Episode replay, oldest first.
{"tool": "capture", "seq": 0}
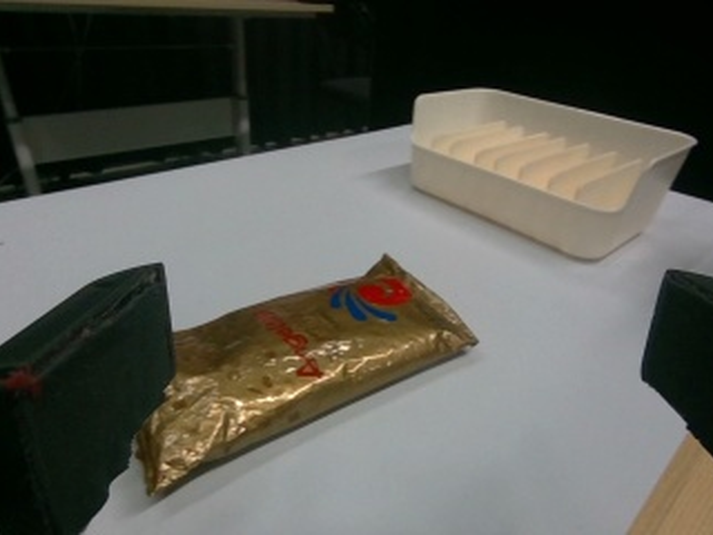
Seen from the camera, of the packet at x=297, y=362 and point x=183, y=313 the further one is point x=183, y=313.
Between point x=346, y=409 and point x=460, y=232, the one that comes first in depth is point x=346, y=409.
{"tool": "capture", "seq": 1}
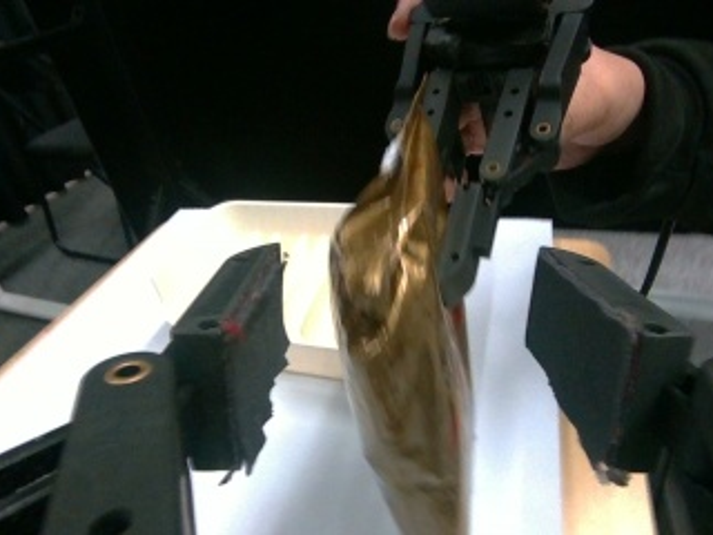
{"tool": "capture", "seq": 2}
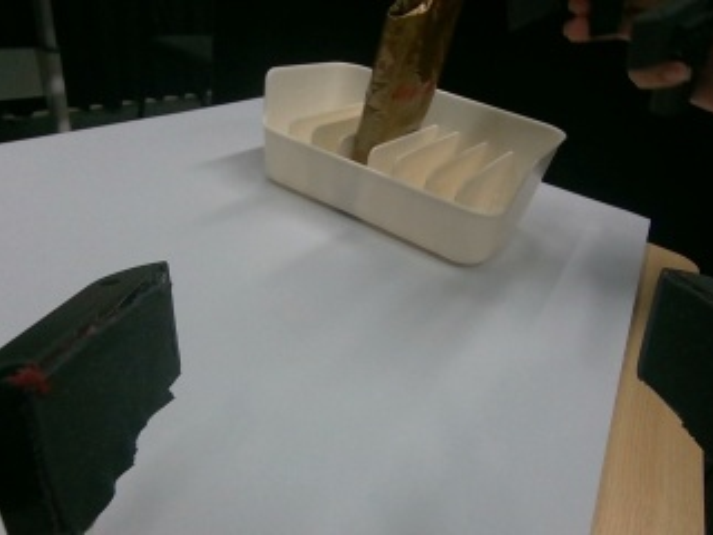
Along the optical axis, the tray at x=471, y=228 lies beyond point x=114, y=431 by 272 mm.
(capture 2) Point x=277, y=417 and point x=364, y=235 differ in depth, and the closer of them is point x=277, y=417.
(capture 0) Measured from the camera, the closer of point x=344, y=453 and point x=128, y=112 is point x=344, y=453.
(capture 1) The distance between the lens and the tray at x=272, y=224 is 488 mm.
